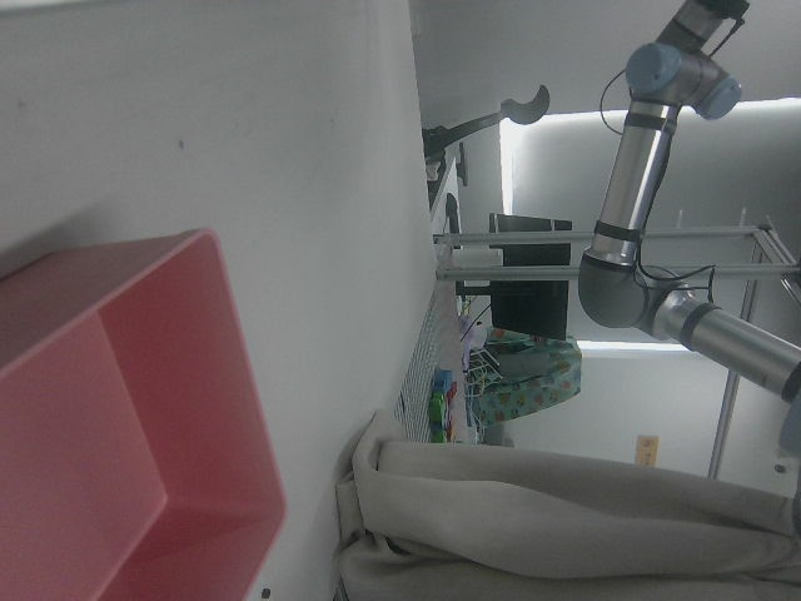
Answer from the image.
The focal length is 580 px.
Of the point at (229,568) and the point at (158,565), the point at (158,565) is lower.
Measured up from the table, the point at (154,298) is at 5.0 cm.
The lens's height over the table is 29.6 cm.
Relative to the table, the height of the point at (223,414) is 7.4 cm.
